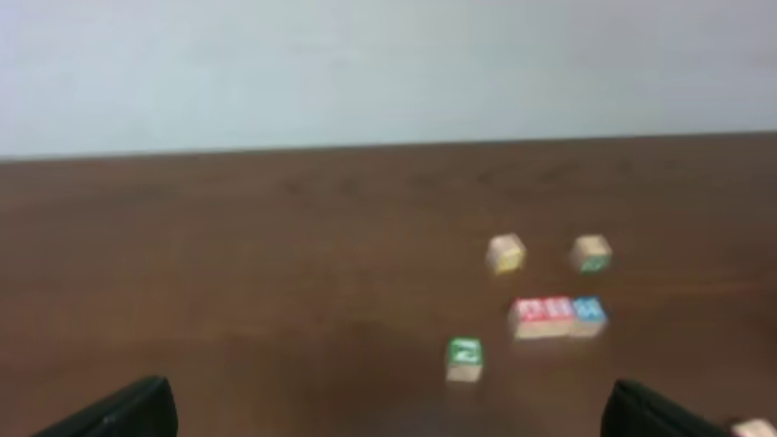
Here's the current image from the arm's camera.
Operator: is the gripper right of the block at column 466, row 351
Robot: no
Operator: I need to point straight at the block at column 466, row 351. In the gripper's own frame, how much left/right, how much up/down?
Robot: right 0.077 m, down 0.223 m
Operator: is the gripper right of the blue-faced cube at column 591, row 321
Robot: no
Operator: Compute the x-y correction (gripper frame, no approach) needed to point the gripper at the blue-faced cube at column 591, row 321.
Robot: right 0.213 m, down 0.219 m
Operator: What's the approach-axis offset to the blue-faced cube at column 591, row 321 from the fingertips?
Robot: ~0.324 m
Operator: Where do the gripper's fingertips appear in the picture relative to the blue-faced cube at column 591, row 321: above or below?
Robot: below
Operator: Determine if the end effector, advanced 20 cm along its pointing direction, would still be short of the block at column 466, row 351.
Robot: yes
